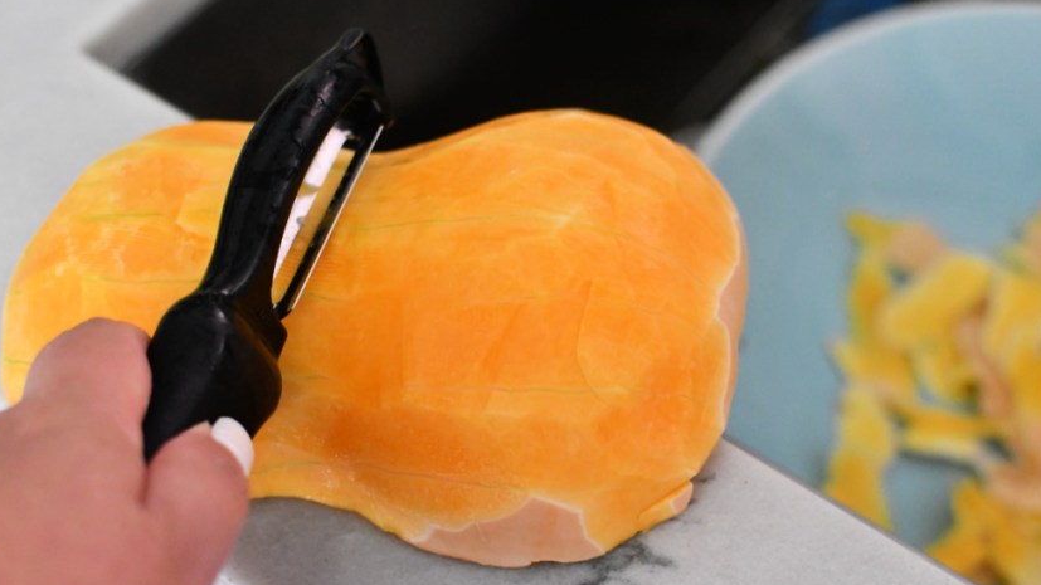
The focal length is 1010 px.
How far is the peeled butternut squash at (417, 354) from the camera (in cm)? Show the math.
Edge pixels: (0, 335), (740, 335)
Physical size ≈ 24.4 cm
Apparent size = 740 − 0 = 740 px
Depth = focal length × physical size / apparent size = 1010 × 24.4 / 740 = 33.3 cm
